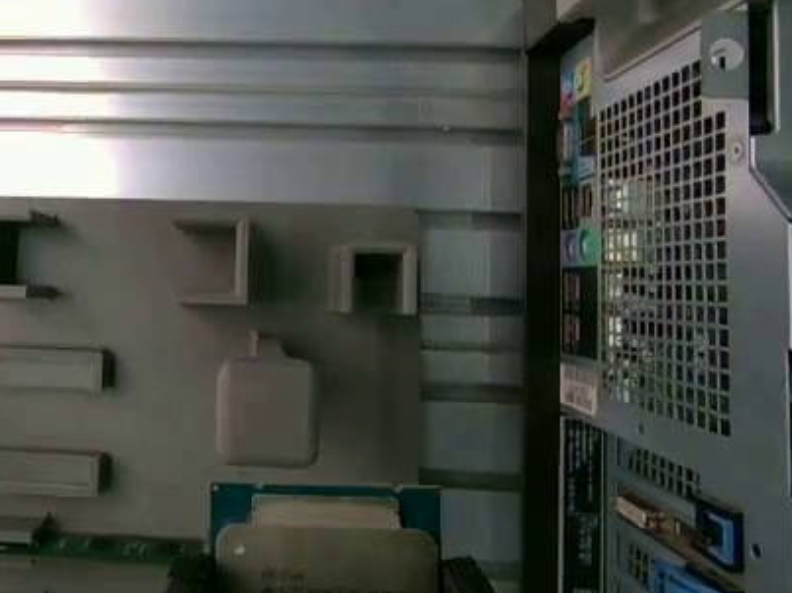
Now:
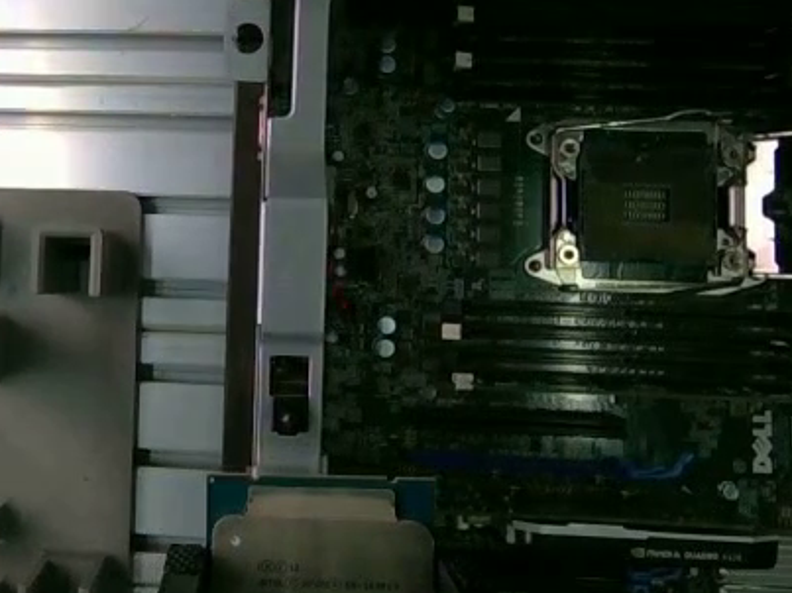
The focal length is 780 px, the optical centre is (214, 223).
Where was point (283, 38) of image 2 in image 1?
[756, 53]
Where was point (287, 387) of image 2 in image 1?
out of view
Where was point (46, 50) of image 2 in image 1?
[319, 61]
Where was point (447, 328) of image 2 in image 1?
hidden
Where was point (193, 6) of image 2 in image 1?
[468, 18]
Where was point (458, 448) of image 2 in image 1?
hidden
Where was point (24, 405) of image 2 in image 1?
[305, 426]
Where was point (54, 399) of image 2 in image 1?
[335, 419]
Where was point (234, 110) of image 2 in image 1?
[514, 124]
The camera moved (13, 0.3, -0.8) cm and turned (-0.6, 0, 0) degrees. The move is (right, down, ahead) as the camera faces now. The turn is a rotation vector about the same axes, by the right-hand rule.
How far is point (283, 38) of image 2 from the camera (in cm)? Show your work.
Match in image 1: (756, 53)
Lens distortion: small
With the camera's turn undone = (756, 53) rotated by (0.6, 0, 0) degrees = (757, 44)
Shift in x = 757 - 283 = 474 px
Pixels from centre = 757 - 214 = 543 px
Depth = (focal length * move right - pixels from centre * move ahead) / shift = (780 * 13 - 543 * (-0.8)) / 474 = (10140 - (-434.4)) / 474 = 10574.4 / 474 = 22.3 cm
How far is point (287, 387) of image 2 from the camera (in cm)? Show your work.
Match in image 1: out of view, so can't triangulate
Depth ~ 19.5 cm
